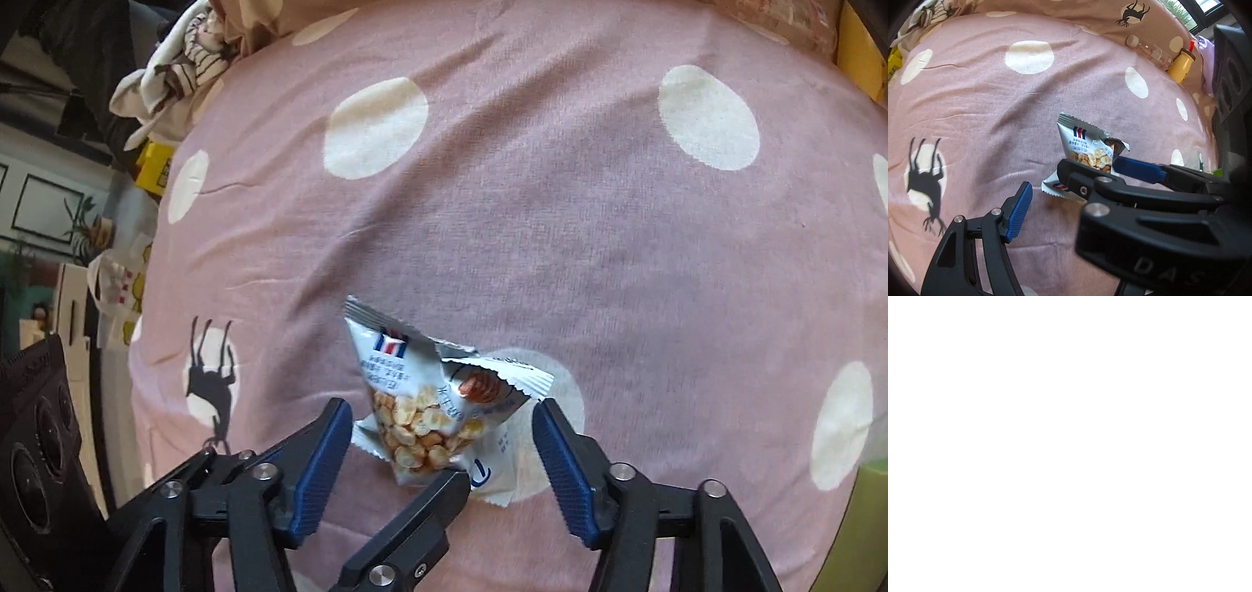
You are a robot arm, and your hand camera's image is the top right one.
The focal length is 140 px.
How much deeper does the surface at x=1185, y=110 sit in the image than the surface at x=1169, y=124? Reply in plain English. Around 5.7 cm, I think.
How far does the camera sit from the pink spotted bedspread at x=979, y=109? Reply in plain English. About 11.4 cm from the camera.
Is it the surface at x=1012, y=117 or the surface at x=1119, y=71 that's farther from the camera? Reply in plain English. The surface at x=1119, y=71 is the farther one.
